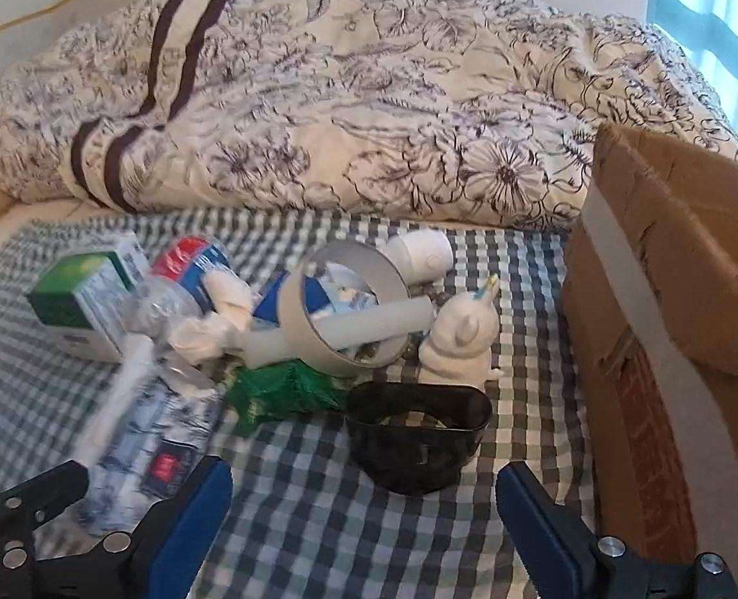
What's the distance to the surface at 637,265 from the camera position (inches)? I'd estimate 6.0 in.
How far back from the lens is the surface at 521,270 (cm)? That's 32.8 cm.
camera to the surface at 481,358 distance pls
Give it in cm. That's 22.7 cm.
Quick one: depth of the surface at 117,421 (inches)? That's 7.4 in.
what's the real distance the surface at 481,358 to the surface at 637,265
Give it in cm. 10.8 cm
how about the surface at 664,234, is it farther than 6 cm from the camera yes
